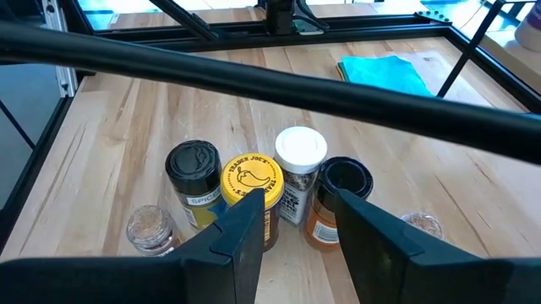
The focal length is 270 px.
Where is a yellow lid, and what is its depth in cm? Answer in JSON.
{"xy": [252, 171], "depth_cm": 21.4}
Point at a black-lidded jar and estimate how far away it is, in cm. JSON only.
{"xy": [192, 161], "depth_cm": 22.2}
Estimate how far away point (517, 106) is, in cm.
45.3
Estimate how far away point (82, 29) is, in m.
0.465
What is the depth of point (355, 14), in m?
0.637
